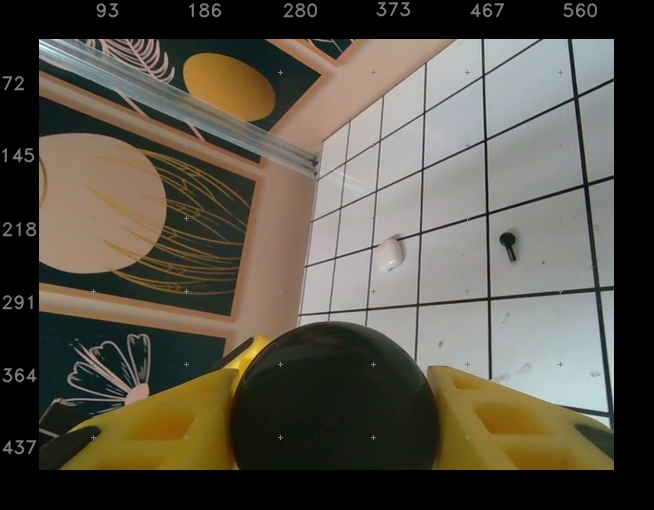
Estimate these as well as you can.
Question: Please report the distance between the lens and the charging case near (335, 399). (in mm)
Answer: 74

